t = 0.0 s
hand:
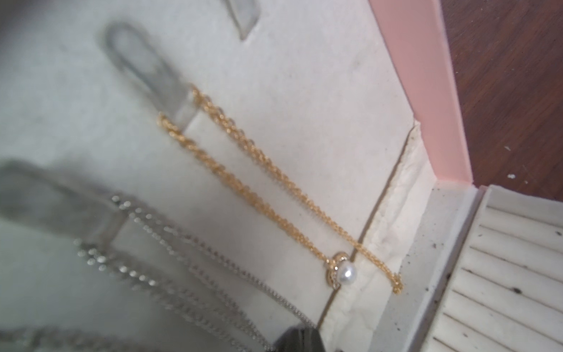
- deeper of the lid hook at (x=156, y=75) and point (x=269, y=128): point (x=269, y=128)
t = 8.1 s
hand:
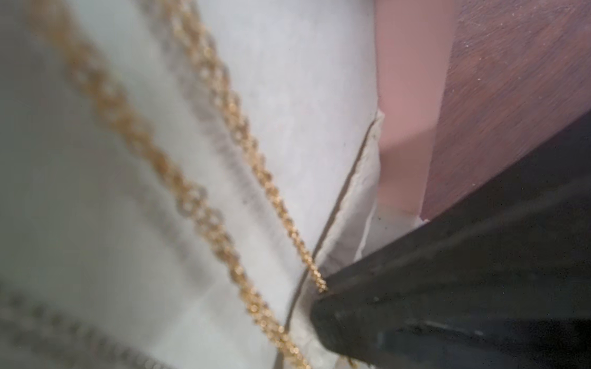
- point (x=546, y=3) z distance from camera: 356mm
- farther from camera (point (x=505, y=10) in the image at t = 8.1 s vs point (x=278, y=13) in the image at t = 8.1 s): point (x=505, y=10) in the image at t = 8.1 s
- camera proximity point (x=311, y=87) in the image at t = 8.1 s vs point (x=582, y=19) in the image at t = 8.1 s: point (x=311, y=87) in the image at t = 8.1 s
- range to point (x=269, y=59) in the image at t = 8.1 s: 66mm
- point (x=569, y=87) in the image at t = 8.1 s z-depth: 301mm
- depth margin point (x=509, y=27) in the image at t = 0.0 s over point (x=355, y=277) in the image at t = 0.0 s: 140mm
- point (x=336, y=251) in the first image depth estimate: 111mm
